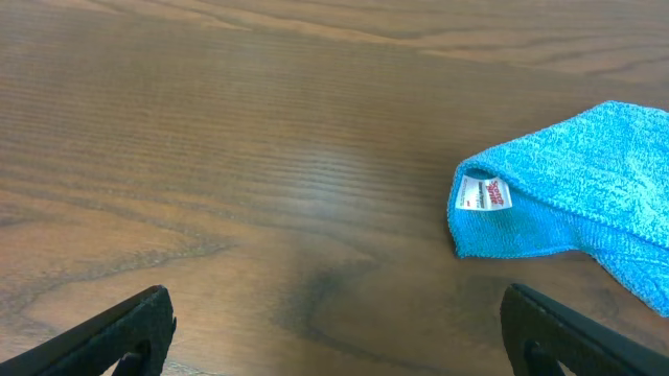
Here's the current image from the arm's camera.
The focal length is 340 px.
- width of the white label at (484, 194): 1.9 cm
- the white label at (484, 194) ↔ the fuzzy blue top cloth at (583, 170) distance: 6.0 cm
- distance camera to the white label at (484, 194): 20.1 cm
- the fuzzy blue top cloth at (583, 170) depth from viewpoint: 19.8 cm
